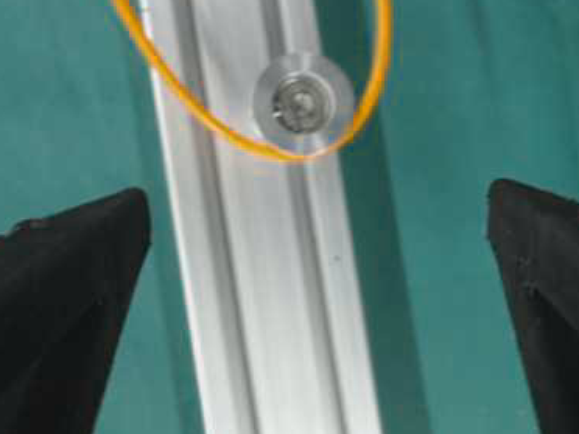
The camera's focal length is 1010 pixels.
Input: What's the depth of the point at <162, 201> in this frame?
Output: Approximately 0.377 meters.
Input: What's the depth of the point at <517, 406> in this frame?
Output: Approximately 0.392 meters.
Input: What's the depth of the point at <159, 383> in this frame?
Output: Approximately 0.378 meters.
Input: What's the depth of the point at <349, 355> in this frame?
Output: Approximately 0.356 meters.
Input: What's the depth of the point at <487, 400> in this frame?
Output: Approximately 0.391 meters.
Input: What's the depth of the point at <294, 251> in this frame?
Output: Approximately 0.355 meters.
